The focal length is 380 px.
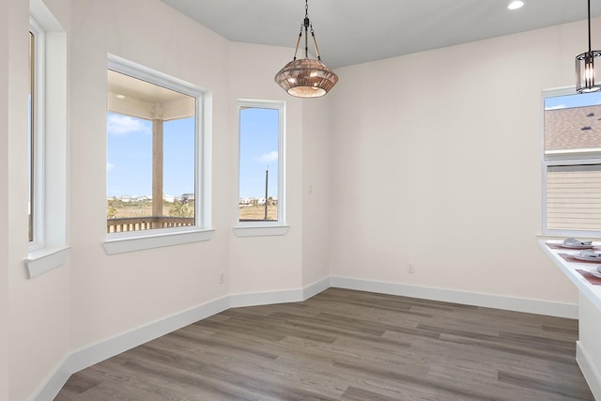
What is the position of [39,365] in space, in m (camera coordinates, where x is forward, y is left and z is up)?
(2.09, 1.42, -0.90)

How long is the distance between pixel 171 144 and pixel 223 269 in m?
1.37

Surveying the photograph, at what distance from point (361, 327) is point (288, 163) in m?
1.87

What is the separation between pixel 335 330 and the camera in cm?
337

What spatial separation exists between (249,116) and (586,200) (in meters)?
3.47

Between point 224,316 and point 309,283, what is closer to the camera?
point 224,316

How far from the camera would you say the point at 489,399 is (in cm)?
219

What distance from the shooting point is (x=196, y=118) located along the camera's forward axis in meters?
3.82

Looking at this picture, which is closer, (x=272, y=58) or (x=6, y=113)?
(x=6, y=113)

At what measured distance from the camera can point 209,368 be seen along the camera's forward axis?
2.62 m

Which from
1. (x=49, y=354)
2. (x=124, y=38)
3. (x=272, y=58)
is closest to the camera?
(x=49, y=354)

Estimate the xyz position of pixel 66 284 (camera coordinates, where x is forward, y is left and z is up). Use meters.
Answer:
(2.46, 1.51, -0.54)

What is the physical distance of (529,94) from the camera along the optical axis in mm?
3826

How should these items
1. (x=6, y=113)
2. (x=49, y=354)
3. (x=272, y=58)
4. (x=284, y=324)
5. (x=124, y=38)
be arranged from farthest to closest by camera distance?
1. (x=272, y=58)
2. (x=284, y=324)
3. (x=124, y=38)
4. (x=49, y=354)
5. (x=6, y=113)

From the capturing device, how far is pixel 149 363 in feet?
8.80

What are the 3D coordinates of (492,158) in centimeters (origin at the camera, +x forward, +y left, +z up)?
(401, -202, 44)

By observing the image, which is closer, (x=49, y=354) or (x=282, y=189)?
(x=49, y=354)

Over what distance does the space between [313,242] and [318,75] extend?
2507mm

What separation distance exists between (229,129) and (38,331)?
2.51 m

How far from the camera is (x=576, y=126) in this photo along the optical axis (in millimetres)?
3715

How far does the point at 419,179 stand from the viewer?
4.41 metres

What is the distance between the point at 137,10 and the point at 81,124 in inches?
42.4

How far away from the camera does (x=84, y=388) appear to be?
2338mm
